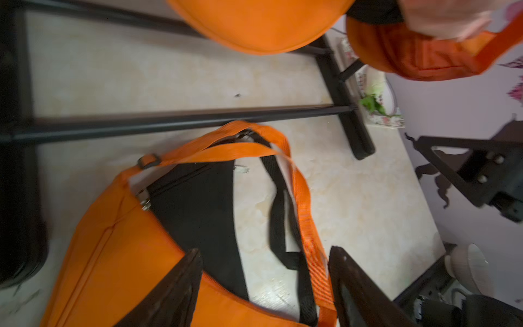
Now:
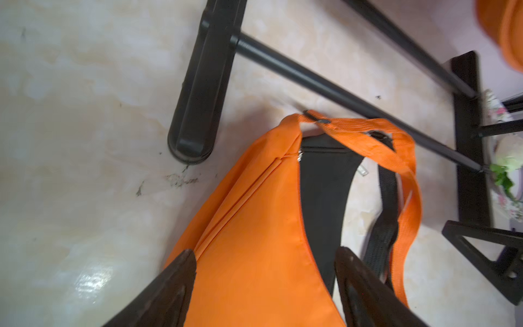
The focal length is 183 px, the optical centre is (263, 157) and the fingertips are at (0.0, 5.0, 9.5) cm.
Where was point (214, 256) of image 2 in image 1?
out of view
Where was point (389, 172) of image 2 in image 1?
[268, 157]
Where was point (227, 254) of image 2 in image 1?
out of view
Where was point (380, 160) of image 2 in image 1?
[250, 154]
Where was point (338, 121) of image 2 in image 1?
[178, 151]
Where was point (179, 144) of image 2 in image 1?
out of view
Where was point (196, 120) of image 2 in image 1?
out of view
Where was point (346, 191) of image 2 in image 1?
[229, 199]
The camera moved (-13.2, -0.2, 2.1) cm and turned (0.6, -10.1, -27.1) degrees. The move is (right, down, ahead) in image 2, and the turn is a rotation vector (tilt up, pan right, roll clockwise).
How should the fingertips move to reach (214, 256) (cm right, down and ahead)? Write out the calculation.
Match in image 1: out of view, so can't triangulate
Depth ≈ 14.3 cm
Right of the camera ≈ -3.9 cm
Down from the camera ≈ 7.3 cm
Offset = (right, down, depth) − fingertips = (-3.9, 7.3, 14.3) − (0.0, 5.0, 9.5) = (-3.9, 2.3, 4.8) cm
If I closed now, would that point be between the fingertips? no
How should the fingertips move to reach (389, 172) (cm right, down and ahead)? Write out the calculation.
Match in image 1: (268, 157)
Lens distortion: small
Without the rotation = (268, 157) rotated by (-0.6, 10.1, 27.1) degrees = (299, 169)
Disparity in x = 299 − 389 = -90 px
Pixels from centre = 299 − 263 = 36 px
Depth = (focal length × move right − pixels from centre × move ahead) / disparity = (183 × (-13.2) − 36 × 2.1) / (-90) = (-2415.6 − 75.6) / (-90) = -2491.2 / (-90) = 27.7 cm
Right of the camera ≈ 19.2 cm
Down from the camera ≈ 2.3 cm
Offset = (right, down, depth) − fingertips = (19.2, 2.3, 27.7) − (0.0, 5.0, 9.5) = (19.2, -2.7, 18.2) cm
If I closed now, would that point be between the fingertips? no
